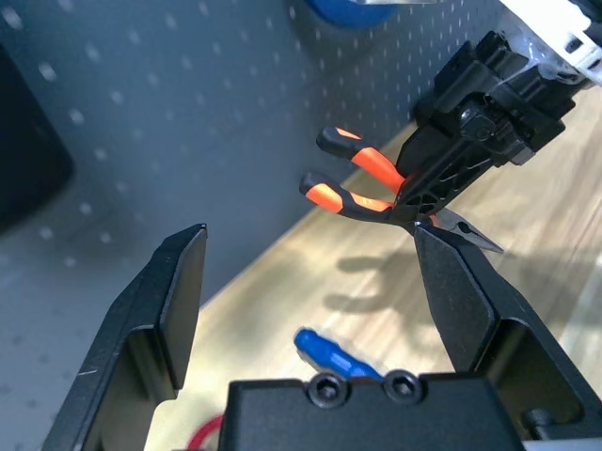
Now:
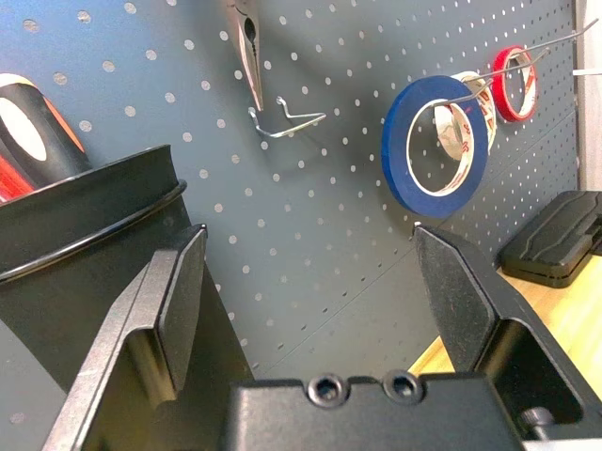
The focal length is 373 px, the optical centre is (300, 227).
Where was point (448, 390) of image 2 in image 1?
on the gripper
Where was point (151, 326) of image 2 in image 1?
on the gripper
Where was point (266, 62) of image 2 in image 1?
out of view
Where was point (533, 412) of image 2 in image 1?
on the gripper
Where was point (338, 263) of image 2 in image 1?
[231, 70]
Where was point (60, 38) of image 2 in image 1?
out of view
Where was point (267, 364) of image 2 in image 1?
[144, 180]
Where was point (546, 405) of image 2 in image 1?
on the gripper
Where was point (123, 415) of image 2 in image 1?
on the gripper
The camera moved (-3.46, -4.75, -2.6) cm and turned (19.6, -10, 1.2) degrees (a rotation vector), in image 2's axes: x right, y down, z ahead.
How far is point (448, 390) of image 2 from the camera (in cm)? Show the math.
In image 1: it moves with the camera, so can't triangulate
Estimated depth ≈ 6.1 cm
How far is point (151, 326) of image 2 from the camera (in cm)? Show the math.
In image 1: it moves with the camera, so can't triangulate
Estimated depth ≈ 7.9 cm
